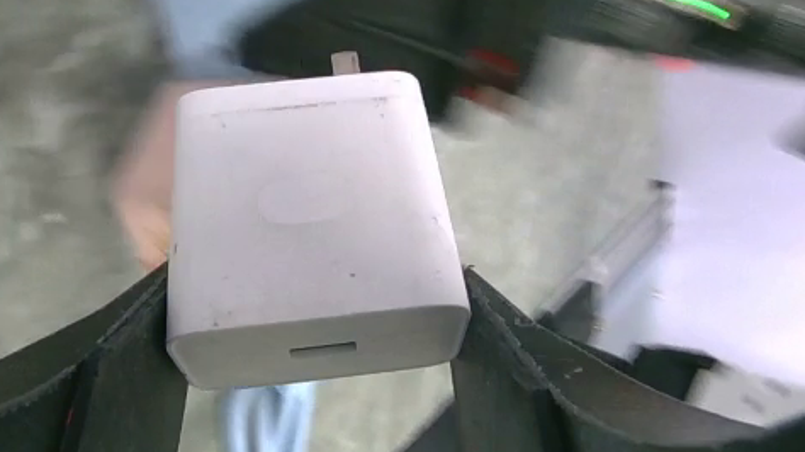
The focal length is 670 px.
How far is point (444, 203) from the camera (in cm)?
12.5
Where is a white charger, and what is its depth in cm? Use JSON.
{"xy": [316, 271], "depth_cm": 11.5}
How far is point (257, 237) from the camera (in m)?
0.12
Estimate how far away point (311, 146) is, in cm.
12.6
